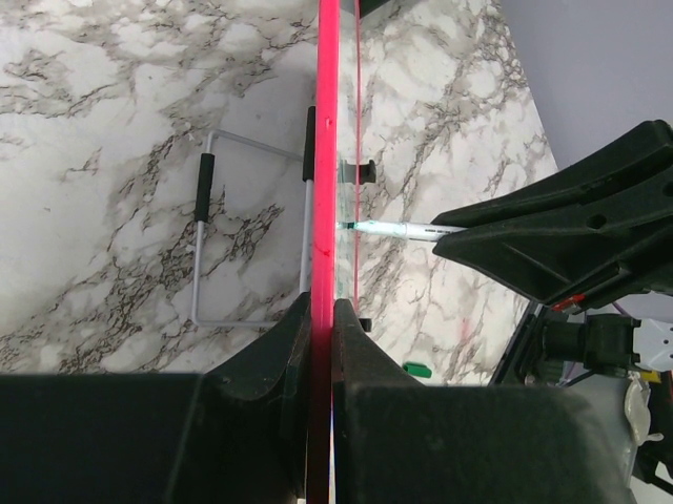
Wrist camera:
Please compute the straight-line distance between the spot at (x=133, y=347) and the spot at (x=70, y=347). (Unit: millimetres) 37
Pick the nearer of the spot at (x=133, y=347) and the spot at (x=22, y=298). spot at (x=22, y=298)
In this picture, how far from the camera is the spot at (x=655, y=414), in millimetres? 1026
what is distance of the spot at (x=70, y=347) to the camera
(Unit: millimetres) 259
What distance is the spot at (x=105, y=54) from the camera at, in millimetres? 281
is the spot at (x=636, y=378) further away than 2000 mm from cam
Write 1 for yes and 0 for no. 0
